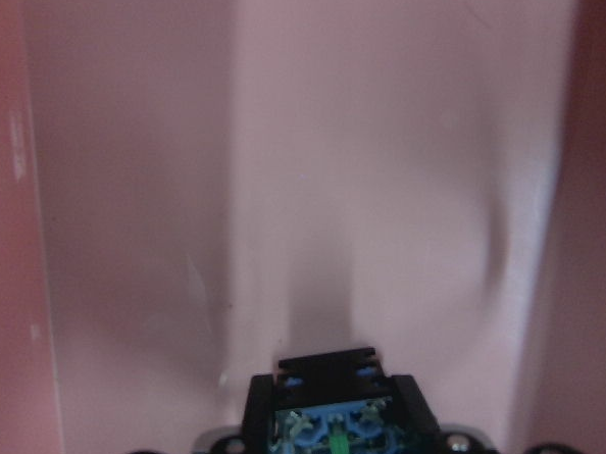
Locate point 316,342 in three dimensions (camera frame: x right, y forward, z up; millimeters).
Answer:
(5, 155, -38)

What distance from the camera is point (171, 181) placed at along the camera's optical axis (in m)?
0.141

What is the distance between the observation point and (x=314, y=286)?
151 millimetres

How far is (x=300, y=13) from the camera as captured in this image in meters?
0.132

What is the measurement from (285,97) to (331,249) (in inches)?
1.88

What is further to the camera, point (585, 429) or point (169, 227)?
point (585, 429)

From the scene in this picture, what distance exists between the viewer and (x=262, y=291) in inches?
5.92

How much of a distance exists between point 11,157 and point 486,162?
0.137 m

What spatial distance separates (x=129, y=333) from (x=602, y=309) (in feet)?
0.507

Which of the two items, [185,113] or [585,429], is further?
[585,429]

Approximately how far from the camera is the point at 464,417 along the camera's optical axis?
0.538ft

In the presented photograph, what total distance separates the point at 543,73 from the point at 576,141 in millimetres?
23

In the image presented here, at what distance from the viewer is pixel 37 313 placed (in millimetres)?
145

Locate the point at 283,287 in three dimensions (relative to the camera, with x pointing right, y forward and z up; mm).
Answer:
(-6, 150, -19)

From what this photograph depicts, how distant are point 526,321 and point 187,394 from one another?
11.5 cm

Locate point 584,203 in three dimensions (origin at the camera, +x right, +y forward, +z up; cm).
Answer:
(8.7, 14.8, 0.7)

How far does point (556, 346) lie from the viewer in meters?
0.159

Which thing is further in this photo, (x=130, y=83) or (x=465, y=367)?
(x=465, y=367)

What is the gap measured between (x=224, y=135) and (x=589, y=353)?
0.140 m

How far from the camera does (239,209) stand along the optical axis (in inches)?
5.67

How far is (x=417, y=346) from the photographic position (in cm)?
15.7
